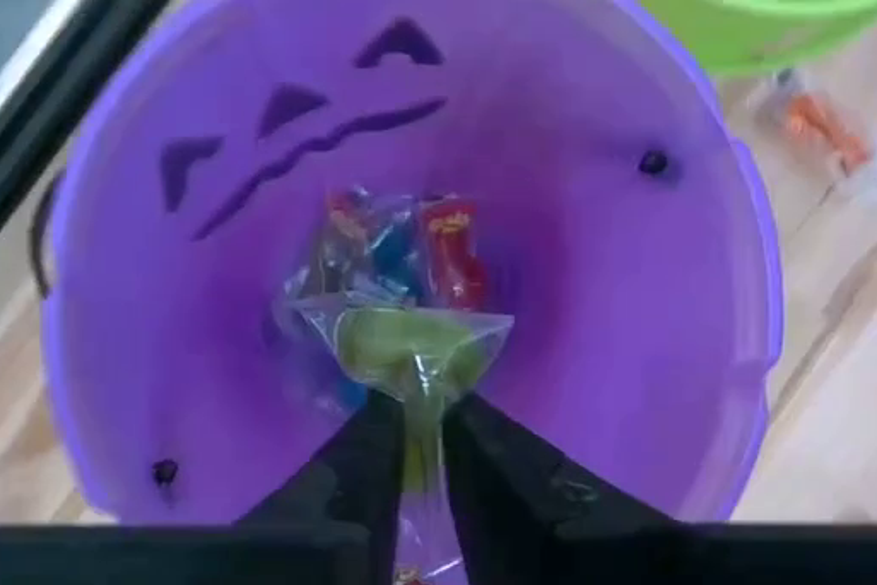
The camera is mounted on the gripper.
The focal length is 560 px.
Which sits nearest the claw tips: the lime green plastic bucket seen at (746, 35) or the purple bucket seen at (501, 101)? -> The purple bucket.
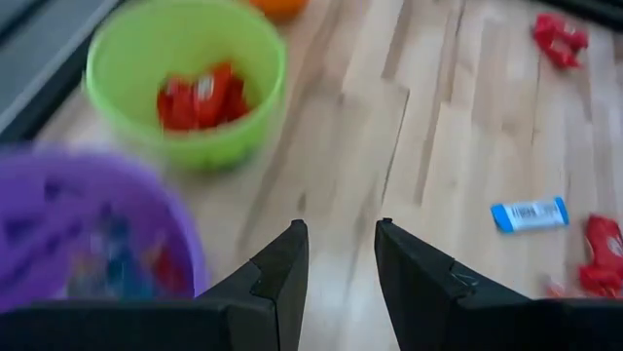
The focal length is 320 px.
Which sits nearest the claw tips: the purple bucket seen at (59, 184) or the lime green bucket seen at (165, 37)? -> The purple bucket.
